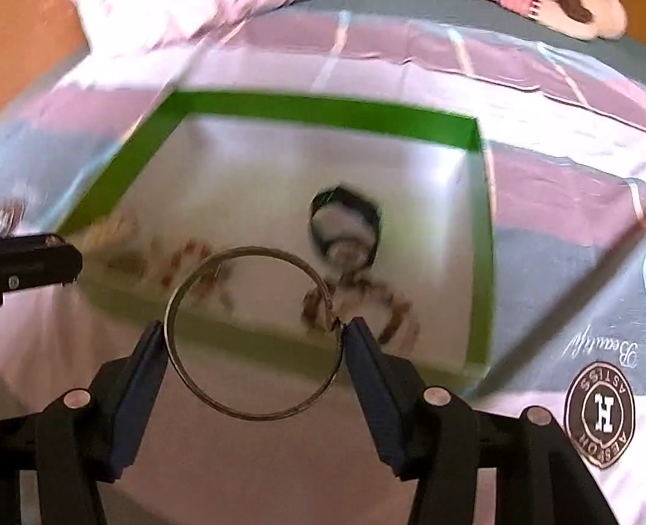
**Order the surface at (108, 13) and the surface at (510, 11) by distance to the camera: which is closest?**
That's the surface at (108, 13).

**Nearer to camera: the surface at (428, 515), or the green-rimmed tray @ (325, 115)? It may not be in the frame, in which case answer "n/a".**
It's the surface at (428, 515).

